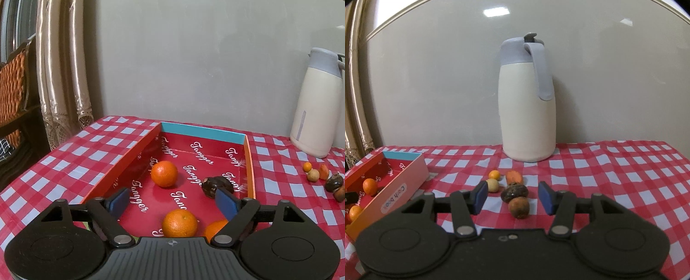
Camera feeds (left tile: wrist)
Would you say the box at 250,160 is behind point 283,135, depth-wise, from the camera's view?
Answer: Nope
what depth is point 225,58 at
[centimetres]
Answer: 42.8 centimetres
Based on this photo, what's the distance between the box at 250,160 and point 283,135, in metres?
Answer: 0.343 metres
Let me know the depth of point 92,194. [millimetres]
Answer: 164 millimetres
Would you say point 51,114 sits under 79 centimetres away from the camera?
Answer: Yep
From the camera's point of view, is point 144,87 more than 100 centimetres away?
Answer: Nope
